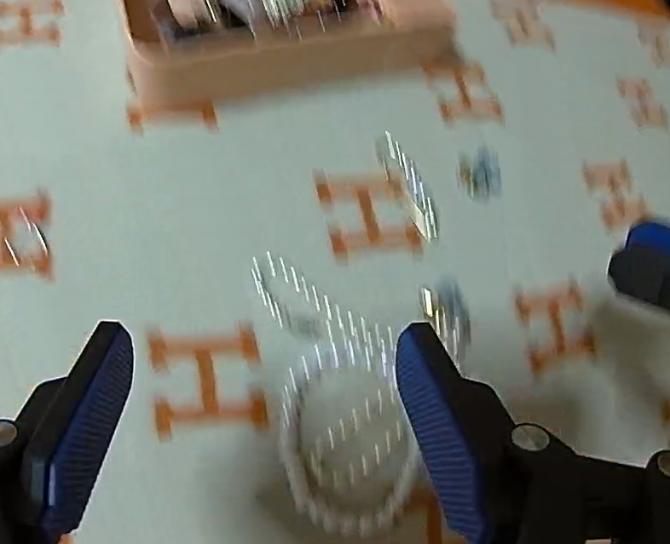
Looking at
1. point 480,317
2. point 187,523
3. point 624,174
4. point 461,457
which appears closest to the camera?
point 461,457

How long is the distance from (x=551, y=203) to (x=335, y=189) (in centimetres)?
13.0

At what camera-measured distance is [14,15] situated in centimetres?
25.4

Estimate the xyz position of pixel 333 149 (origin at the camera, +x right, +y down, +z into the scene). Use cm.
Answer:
(0.0, -6.3, 26.6)

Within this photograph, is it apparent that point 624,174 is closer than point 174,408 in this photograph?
No

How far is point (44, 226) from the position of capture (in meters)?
0.22

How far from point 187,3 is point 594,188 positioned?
0.28 metres

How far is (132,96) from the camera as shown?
25.1 centimetres

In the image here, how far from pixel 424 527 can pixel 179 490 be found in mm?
104

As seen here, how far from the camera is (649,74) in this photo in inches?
14.52

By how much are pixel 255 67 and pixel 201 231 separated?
0.09m

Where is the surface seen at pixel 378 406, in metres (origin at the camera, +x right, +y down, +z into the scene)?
(0.020, 0.059, 0.223)

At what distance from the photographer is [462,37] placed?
32.4 centimetres

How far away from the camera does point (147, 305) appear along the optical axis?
21.6cm

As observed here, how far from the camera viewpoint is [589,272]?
275mm

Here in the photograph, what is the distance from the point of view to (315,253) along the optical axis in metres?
0.24

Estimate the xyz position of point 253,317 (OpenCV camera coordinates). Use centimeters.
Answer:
(-3.5, 2.0, 22.5)

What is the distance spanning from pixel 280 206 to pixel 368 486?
135 mm

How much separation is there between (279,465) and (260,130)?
0.16 m

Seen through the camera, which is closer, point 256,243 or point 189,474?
point 189,474

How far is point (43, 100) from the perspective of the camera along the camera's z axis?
239 millimetres

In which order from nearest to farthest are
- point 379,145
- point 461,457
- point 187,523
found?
point 461,457, point 187,523, point 379,145

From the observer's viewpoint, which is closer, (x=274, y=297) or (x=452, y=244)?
(x=274, y=297)
